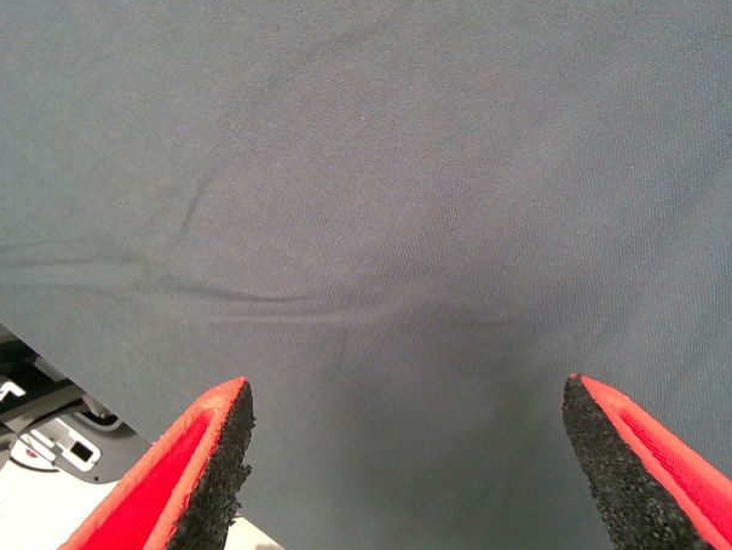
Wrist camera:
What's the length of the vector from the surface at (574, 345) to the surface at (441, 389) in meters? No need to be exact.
0.05 m
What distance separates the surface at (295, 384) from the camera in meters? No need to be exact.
0.18 m
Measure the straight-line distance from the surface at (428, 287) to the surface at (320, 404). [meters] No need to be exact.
0.06 m
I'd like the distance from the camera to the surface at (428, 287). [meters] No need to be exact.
0.17 m
